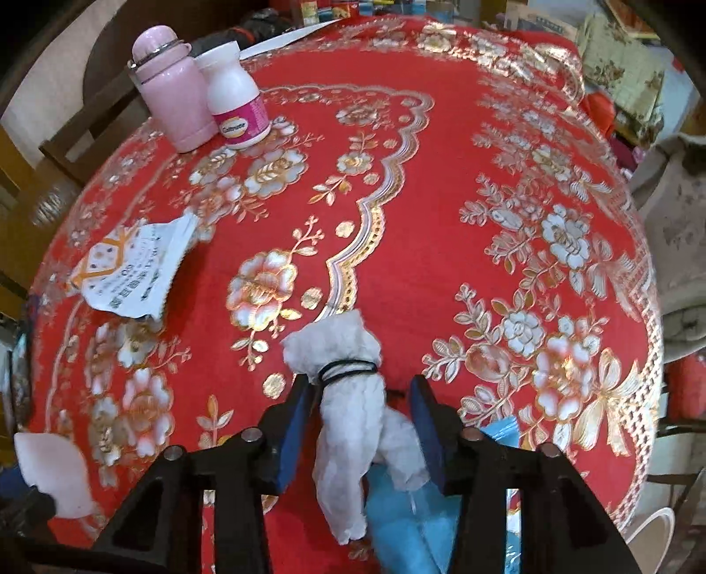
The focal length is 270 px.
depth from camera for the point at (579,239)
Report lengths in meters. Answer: 0.150 m.
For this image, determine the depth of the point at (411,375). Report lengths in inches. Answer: 5.0 in.
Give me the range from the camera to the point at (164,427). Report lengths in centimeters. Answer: 12.4 cm.
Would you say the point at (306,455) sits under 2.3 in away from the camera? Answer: No.
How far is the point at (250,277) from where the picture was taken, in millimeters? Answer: 154 mm.
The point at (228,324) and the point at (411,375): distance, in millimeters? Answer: 104 mm.
